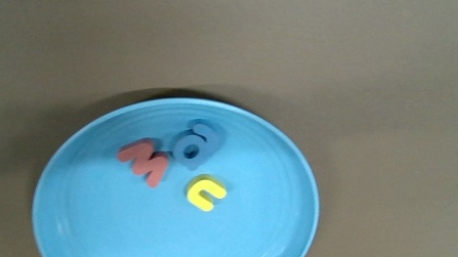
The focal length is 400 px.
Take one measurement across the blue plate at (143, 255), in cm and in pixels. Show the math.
Actual size ≈ 19.6 cm
Edge pixels: (33, 210), (318, 210)
Apparent size = 318 - 33 = 285 px
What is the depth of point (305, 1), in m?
0.24
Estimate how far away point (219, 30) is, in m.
0.24
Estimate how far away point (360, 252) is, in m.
0.34
